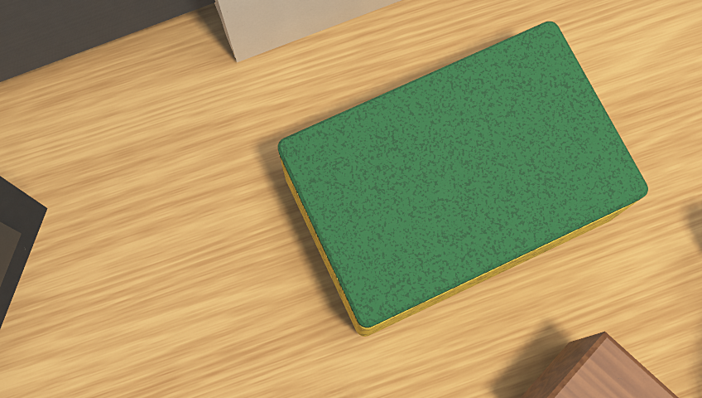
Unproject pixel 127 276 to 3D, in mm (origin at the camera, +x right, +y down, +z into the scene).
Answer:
(-80, 28, 321)

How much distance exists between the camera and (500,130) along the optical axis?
29.2 centimetres

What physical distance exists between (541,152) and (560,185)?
12 millimetres

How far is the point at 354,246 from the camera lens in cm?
28.3

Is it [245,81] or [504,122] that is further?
[245,81]

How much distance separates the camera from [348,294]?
0.279 metres

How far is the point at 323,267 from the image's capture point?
0.322m

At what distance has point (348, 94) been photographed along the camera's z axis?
13.28 inches

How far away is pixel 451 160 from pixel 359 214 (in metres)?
0.035

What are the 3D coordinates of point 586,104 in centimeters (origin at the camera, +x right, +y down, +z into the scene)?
(7.8, -3.1, 29.4)

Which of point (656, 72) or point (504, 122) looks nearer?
point (504, 122)

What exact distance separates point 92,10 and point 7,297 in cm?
12.0

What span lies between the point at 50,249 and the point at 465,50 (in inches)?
6.74

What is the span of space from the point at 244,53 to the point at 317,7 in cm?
3.3

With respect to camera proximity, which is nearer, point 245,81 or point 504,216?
point 504,216

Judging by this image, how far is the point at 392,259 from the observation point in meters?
0.282

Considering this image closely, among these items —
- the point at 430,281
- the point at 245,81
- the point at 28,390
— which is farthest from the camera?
the point at 245,81

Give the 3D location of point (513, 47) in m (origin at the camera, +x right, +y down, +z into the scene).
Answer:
(0.054, -0.051, 0.298)

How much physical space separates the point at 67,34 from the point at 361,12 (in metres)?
0.108

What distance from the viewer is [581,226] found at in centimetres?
28.6

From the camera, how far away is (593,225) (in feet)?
1.002

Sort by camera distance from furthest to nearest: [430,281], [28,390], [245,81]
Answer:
[245,81], [28,390], [430,281]

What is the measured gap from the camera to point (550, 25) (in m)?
0.300
